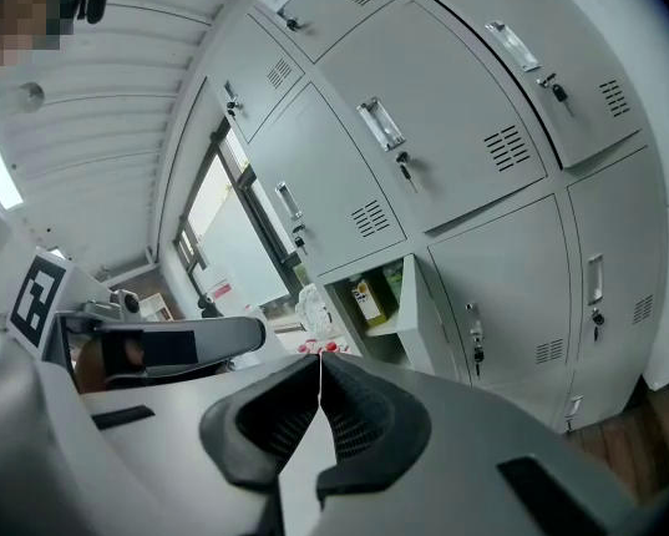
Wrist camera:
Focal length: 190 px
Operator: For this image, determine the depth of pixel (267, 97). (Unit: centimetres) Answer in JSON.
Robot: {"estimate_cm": 37.4}
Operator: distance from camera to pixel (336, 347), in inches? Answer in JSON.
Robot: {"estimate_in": 41.7}
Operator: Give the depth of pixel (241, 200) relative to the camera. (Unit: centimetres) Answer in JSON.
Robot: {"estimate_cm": 155.2}
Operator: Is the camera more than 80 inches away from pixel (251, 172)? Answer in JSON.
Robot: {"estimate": false}
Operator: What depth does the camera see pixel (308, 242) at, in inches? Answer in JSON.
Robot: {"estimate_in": 19.5}
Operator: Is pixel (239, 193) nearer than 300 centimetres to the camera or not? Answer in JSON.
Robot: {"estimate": true}
